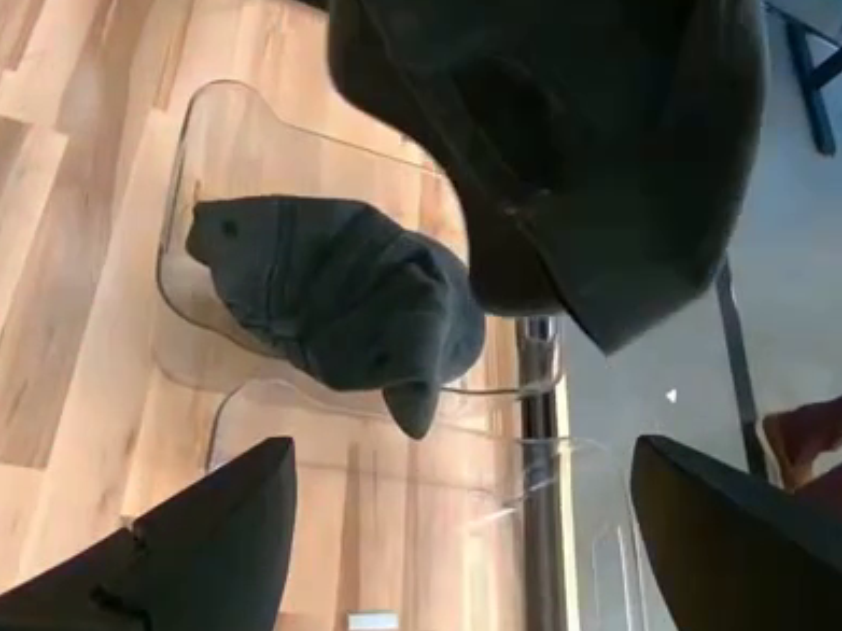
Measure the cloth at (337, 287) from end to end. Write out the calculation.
Real size ~ 18.1 cm
Edge pixels: (199, 204), (470, 367)
Apparent size = sqrt((470 - 199)**2 + (367 - 204)**2) = 316 px
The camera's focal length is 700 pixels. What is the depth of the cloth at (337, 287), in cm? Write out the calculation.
Depth = focal length * real size / apparent size = 700 * 18.1 / 316 = 40.1 cm
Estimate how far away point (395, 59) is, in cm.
27.1
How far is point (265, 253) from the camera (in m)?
0.388
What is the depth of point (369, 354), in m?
0.360
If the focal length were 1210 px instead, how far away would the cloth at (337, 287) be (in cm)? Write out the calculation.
Depth = focal length * real size / apparent size = 1210 * 18.1 / 316 = 69.3 cm
